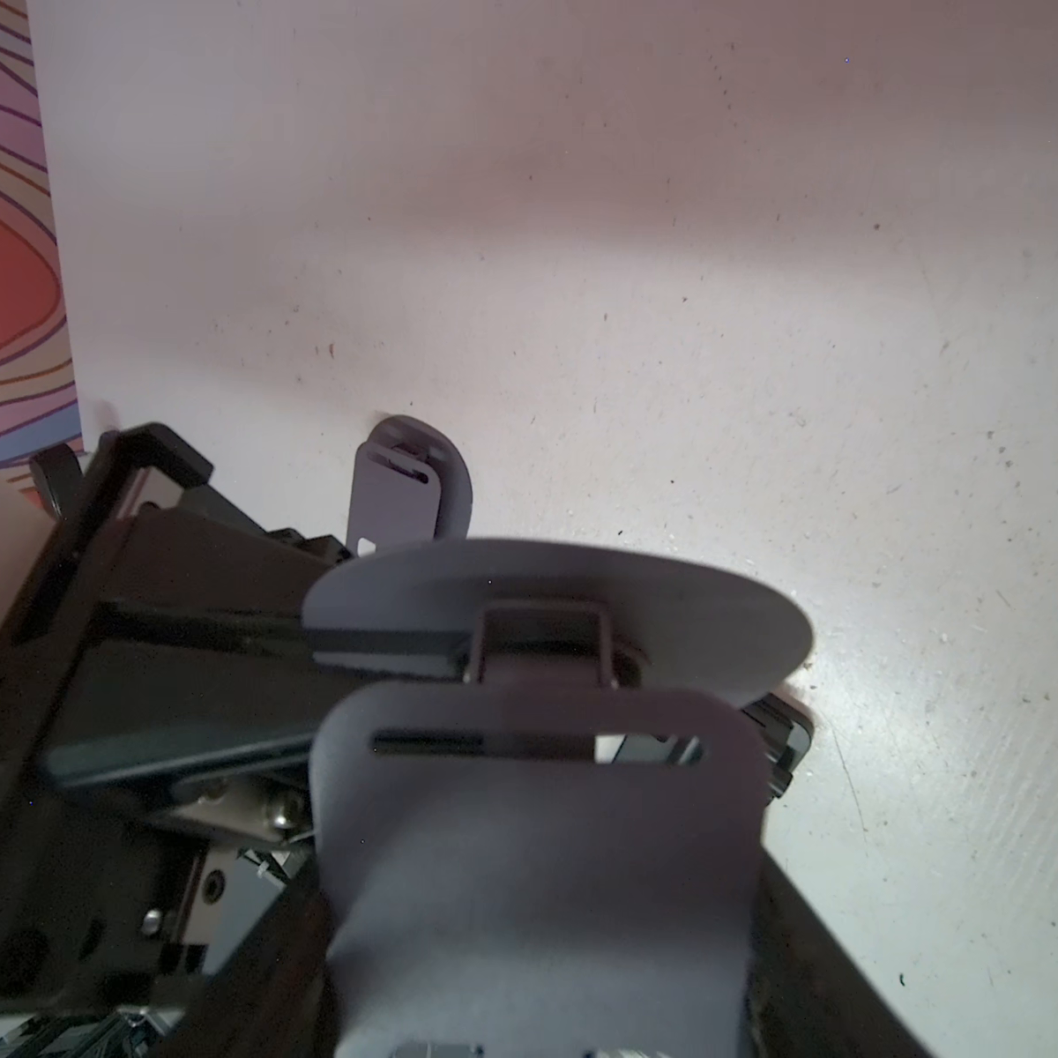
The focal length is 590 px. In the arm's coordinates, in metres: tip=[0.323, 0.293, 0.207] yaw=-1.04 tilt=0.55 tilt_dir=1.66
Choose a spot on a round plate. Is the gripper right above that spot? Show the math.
Round plate: at (740, 619)
Where the gripper would land: (762, 556)
Gap right in the picture ~ 0.022 m, after correcting for the viewing angle (in raw pixels, the point is left of the landing spot)
Gap up in the picture ~ 0.035 m, after correcting for the viewing angle (in raw pixels, the point is below the landing spot)
Picture right, in the arm's axes = (cos(yaw), sin(yaw)) = (cos(-1.04), sin(-1.04)) = (0.506, -0.862)
Picture up, in the arm's axes = (-sin(yaw), cos(yaw)) = (0.862, 0.506)
Move = gap right * picture right + gap up * picture up = 0.022 * (0.506, -0.862) + 0.035 * (0.862, 0.506) = (0.041, -0.001) m
Target = tip + move = (0.323, 0.293) + (0.041, -0.001) = (0.364, 0.292) m
Length of the move = sqrt(0.041**2 + (-0.001)**2) = 0.041 m
Lined up (within 0.02 m)? 0.041 >= 0.02, so no
